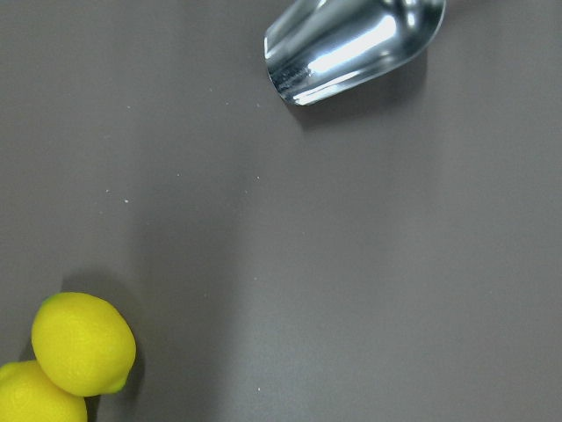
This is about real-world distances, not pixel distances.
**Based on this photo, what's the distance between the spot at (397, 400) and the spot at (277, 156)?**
approximately 0.232m

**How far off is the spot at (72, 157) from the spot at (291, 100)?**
approximately 0.202m

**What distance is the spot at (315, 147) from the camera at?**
approximately 0.352m

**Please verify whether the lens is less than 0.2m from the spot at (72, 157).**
no

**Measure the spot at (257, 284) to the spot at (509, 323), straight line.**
approximately 0.215m

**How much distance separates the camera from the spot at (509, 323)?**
approximately 0.340m

